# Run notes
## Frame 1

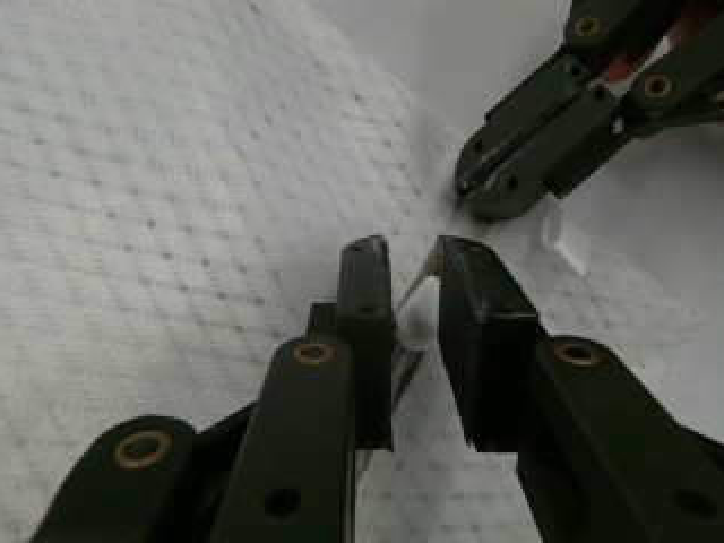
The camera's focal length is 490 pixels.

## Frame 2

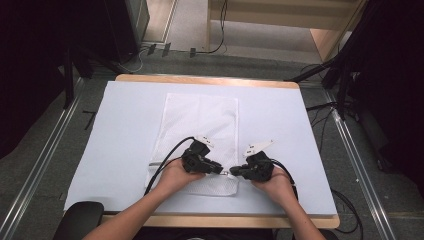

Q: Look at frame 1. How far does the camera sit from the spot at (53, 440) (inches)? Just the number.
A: 3
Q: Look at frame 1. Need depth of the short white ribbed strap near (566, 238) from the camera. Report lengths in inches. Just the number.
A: 4
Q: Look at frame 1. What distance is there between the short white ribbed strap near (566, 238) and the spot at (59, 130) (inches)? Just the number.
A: 4
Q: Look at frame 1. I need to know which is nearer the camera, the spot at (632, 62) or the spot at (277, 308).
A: spot at (277, 308)
